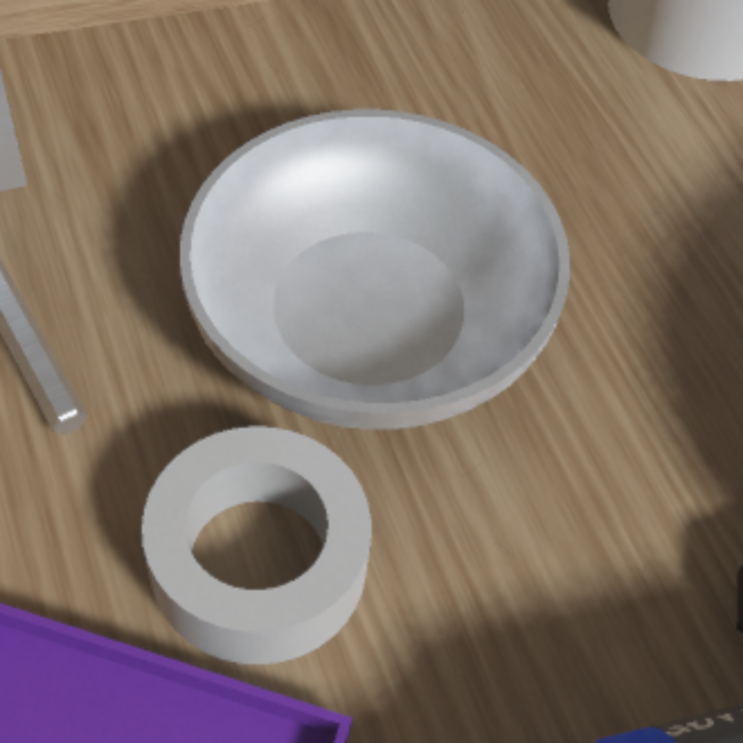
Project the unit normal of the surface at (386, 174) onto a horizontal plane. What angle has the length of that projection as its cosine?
Approx. 48 degrees.
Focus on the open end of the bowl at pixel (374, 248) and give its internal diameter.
Approx. 9.1 centimeters.
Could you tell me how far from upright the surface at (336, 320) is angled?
Approx. 90 degrees.
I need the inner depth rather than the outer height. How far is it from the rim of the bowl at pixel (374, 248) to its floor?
Approx. 2.3 centimeters.
